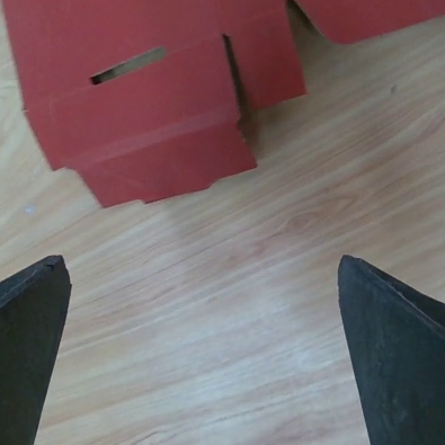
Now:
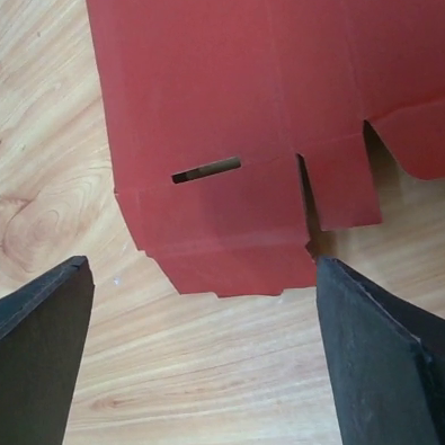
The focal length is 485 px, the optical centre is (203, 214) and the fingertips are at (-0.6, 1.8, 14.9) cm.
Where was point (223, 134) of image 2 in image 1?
[145, 25]
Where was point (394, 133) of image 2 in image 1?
[315, 3]
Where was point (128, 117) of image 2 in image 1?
[37, 21]
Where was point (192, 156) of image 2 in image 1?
[111, 53]
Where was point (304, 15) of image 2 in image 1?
out of view
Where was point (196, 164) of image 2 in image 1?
[117, 62]
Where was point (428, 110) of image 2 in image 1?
out of view
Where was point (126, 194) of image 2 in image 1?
[38, 107]
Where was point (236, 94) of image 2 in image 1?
out of view
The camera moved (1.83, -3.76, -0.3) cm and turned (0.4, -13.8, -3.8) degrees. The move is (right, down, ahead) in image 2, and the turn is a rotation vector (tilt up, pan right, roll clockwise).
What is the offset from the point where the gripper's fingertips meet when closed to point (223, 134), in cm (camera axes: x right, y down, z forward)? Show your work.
Same point in image 1: (145, 25)
Lens distortion: small
With the camera's turn undone = (145, 25) rotated by (-0.4, 13.8, 3.8) degrees = (275, 29)
Disparity in y = 29 - 134 = -105 px
Pixels from centre = 29 - 214 = -185 px
Depth = (focal length * move down - pixels from centre * move ahead) / disparity = (485 * (-3.76) - (-185) * (-0.3)) / (-105) = (-1823.6 - 55.5) / (-105) = -1879.1 / (-105) = 17.9 cm
Right of the camera = (x - centre x) * depth / focal length = (223 - 203) * 17.9 / 485 = 0.7 cm
Down from the camera = (y - centre y) * depth / focal length = (134 - 214) * 17.9 / 485 = -3.0 cm
Offset = (right, down, depth) - fingertips = (0.7, -3.0, 17.9) - (-0.6, 1.8, 14.9) = (1.3, -4.8, 3.0) cm
Would the fingertips close on that exact spot? no
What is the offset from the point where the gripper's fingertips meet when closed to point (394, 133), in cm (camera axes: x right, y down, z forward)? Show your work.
Same point in image 1: (315, 3)
Lens distortion: small
With the camera's turn undone = (315, 3) rotated by (-0.4, 13.8, 3.8) degrees = (463, 0)
Disparity in y = 0 - 133 = -133 px
Pixels from centre = 0 - 214 = -214 px
Depth = (focal length * move down - pixels from centre * move ahead) / disparity = (485 * (-3.76) - (-214) * (-0.3)) / (-133) = (-1823.6 - 64.2) / (-133) = -1887.8 / (-133) = 14.2 cm
Right of the camera = (x - centre x) * depth / focal length = (394 - 203) * 14.2 / 485 = 5.6 cm
Down from the camera = (y - centre y) * depth / focal length = (133 - 214) * 14.2 / 485 = -2.4 cm
Offset = (right, down, depth) - fingertips = (5.6, -2.4, 14.2) - (-0.6, 1.8, 14.9) = (6.2, -4.2, -0.7) cm
Would the fingertips close on that exact spot? no
